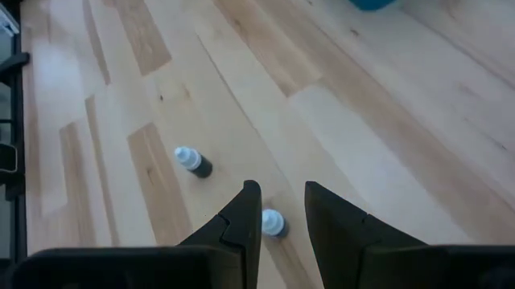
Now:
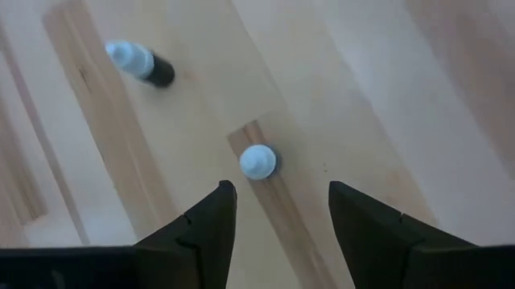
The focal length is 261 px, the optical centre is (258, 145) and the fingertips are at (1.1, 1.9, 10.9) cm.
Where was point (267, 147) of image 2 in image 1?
[278, 212]
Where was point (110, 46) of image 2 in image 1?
[178, 149]
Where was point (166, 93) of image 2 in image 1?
[205, 182]
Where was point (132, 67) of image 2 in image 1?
[187, 163]
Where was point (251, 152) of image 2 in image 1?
[266, 212]
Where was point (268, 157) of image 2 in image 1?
[278, 218]
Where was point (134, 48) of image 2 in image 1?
[191, 151]
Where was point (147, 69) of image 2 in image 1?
[196, 164]
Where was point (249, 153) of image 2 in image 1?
[265, 213]
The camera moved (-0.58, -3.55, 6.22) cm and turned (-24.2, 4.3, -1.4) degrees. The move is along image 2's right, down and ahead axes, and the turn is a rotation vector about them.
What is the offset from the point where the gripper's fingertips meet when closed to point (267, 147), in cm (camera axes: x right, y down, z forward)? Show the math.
Match in image 1: (278, 212)
Lens distortion: small
Corrected for the turn = (278, 212) rotated by (24.2, -4.3, 1.4) degrees = (258, 100)
Shift in y = 100 - 147 = -47 px
Pixels from centre = 100 - 145 = -45 px
Depth = (focal length * move down - pixels from centre * move ahead) / shift = (261 * (-3.55) - (-45) * 6.22) / (-47) = (-926.55 - (-279.9)) / (-47) = -646.65 / (-47) = 13.8 cm
Right of the camera = (x - centre x) * depth / focal length = (267 - 258) * 13.8 / 261 = 0.5 cm
Down from the camera = (y - centre y) * depth / focal length = (147 - 145) * 13.8 / 261 = 0.1 cm
From the fingertips = (right, down, depth) - fingertips = (0.5, 0.1, 13.8) - (1.1, 1.9, 10.9) = (-0.6, -1.8, 2.9) cm
Between the fingers? no
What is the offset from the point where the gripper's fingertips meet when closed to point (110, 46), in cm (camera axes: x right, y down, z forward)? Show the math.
Match in image 1: (178, 149)
Lens distortion: small
Corrected for the turn = (178, 149) rotated by (24.2, -4.3, 1.4) degrees = (149, 28)
Shift in x = 149 - 110 = 39 px
Pixels from centre = 149 - 258 = -109 px
Depth = (focal length * move right - pixels from centre * move ahead) / shift = (261 * (-0.58) - (-109) * 6.22) / 39 = (-151.38 - (-677.98)) / 39 = 526.6 / 39 = 13.5 cm
Right of the camera = (x - centre x) * depth / focal length = (110 - 258) * 13.5 / 261 = -7.7 cm
Down from the camera = (y - centre y) * depth / focal length = (46 - 145) * 13.5 / 261 = -5.1 cm
From the fingertips = (right, down, depth) - fingertips = (-7.7, -5.1, 13.5) - (1.1, 1.9, 10.9) = (-8.8, -7.0, 2.6) cm
Between the fingers? no
